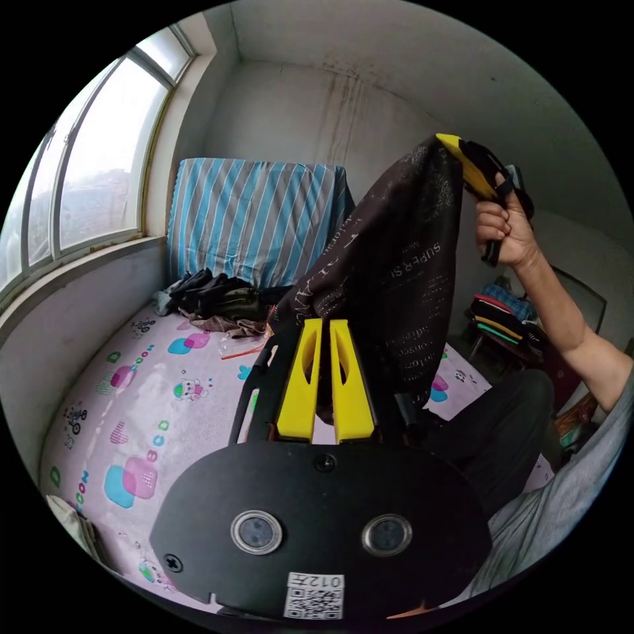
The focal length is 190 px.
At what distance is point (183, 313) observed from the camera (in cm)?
85.7

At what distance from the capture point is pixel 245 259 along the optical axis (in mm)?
1127

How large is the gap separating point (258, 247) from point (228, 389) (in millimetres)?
876

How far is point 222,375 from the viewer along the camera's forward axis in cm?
66.6

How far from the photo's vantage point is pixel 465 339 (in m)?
2.431

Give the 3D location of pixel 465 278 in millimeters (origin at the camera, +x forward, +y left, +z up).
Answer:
(2208, -2135, 643)

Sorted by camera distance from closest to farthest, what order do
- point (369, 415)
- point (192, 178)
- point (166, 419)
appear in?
point (369, 415), point (166, 419), point (192, 178)

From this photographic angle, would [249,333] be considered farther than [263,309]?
No

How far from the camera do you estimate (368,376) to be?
0.082 metres

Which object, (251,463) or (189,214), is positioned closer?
(251,463)

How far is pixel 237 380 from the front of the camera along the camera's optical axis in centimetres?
66.5

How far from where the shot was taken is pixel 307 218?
3.558ft

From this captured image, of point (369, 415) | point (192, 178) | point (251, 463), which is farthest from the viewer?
point (192, 178)

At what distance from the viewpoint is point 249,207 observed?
99.4cm

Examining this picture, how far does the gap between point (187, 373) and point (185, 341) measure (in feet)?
0.769

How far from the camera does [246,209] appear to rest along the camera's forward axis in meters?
0.996

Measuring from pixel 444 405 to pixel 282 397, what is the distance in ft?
3.096

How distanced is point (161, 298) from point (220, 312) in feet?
1.616

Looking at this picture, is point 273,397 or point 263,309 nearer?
point 273,397

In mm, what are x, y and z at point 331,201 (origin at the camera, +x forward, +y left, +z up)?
(1064, -70, 786)

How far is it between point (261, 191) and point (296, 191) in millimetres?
221

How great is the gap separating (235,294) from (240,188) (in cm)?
69.9

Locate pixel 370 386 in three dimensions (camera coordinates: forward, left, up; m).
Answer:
(0.078, -0.022, -0.028)
